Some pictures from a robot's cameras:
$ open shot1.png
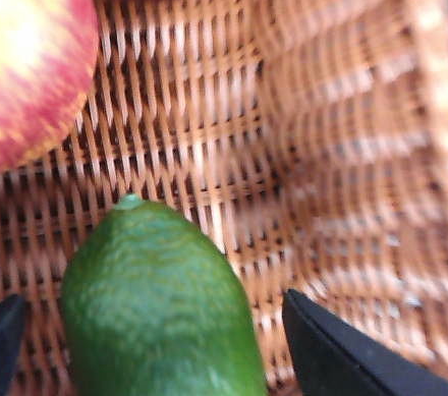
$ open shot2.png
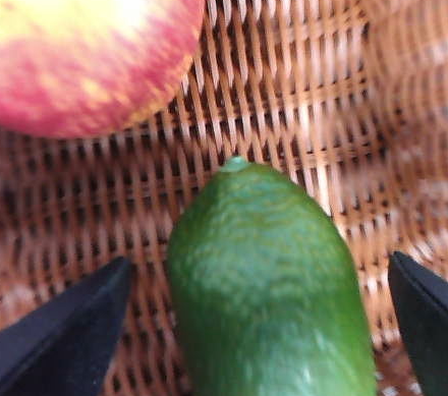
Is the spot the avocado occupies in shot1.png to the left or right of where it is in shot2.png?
Left

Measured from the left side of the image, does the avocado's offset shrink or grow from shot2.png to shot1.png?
Shrink

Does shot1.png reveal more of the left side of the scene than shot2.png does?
No

